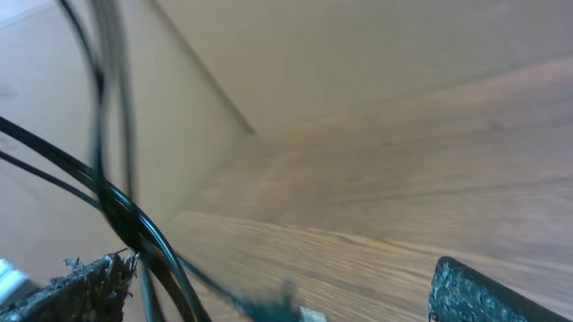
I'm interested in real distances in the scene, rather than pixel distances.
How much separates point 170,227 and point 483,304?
38.52 inches

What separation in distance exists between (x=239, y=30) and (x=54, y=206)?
0.701m

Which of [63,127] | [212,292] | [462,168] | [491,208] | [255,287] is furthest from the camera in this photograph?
[63,127]

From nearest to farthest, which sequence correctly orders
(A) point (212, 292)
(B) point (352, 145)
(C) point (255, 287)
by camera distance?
(C) point (255, 287) → (A) point (212, 292) → (B) point (352, 145)

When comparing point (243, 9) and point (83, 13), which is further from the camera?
point (83, 13)

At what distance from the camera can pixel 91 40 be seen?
925 millimetres

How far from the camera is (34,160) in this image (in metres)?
0.805

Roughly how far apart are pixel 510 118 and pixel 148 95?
3.204 ft

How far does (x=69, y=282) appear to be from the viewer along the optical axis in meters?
0.072

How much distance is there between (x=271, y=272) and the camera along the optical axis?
0.508m

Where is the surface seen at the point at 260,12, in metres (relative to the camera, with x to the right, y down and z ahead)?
(-0.065, -0.373, 0.760)

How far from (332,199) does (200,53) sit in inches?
28.84

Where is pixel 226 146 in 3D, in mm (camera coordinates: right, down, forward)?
(-228, -54, 1168)

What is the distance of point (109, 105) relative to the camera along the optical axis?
0.934 m

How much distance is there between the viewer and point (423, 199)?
0.431 m

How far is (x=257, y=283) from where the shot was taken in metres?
0.508

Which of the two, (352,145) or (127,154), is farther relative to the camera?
(127,154)

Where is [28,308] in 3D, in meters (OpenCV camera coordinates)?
(-0.052, 0.030, 0.061)

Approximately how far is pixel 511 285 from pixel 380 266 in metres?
0.140

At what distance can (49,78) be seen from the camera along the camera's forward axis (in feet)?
2.802

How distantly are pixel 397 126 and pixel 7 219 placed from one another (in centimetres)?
96.6

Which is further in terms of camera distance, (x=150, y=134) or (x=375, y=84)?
(x=150, y=134)

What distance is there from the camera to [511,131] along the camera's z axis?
0.428 metres
